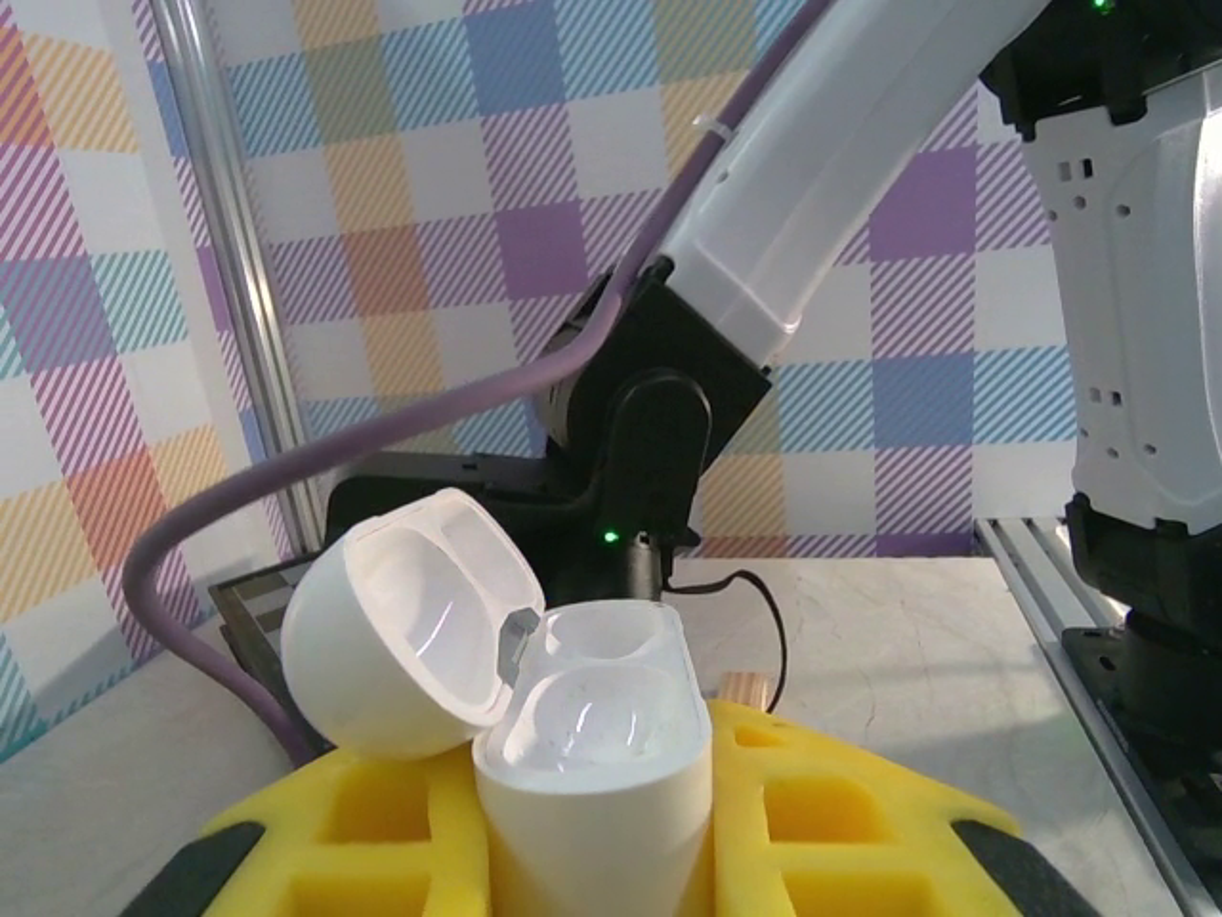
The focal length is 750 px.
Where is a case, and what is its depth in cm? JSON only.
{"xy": [594, 746], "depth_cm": 6.2}
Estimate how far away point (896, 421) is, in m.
0.71
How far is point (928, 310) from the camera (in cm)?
67.3
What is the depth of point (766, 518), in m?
0.77
